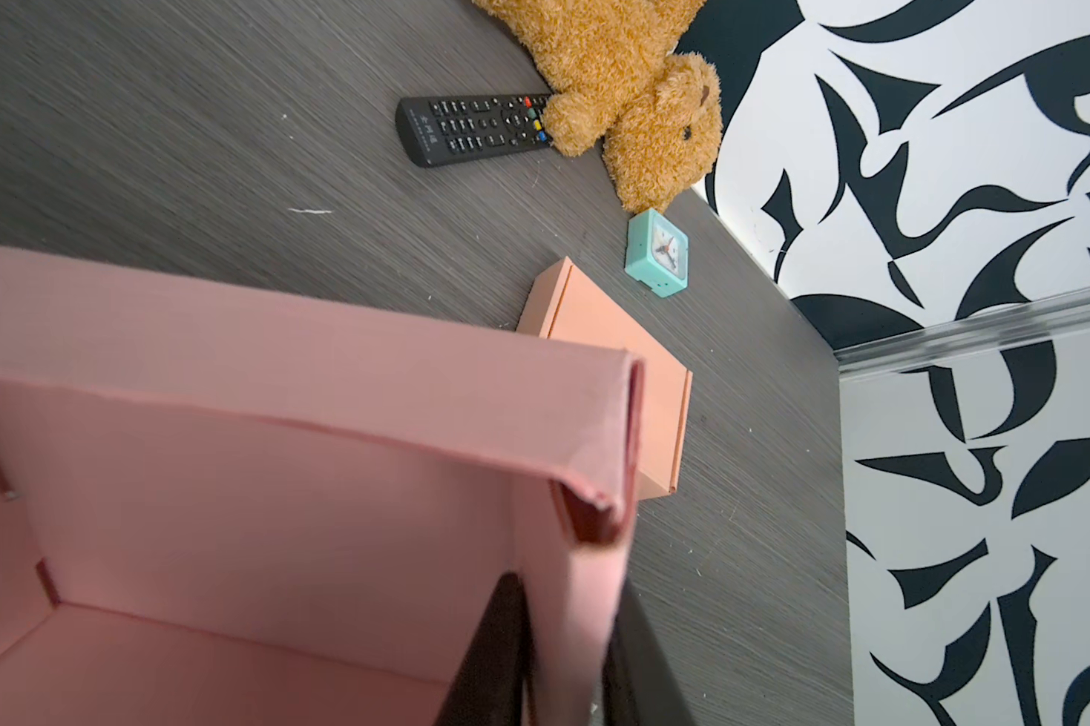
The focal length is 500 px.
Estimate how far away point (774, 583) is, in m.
0.493
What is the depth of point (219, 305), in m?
0.084
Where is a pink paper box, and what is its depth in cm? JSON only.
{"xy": [143, 483], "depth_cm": 12.2}
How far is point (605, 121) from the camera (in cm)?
44.8
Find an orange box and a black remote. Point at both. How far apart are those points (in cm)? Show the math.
Orange box: at (568, 311), depth: about 34.7 cm
Black remote: at (450, 128), depth: about 35.1 cm
Offset in the image plane: about 14.6 cm
Depth offset = 35.1 - 34.7 = 0.4 cm
Distance = sqrt(offset in the image plane^2 + depth offset^2) = sqrt(14.6^2 + 0.4^2) = 14.6 cm
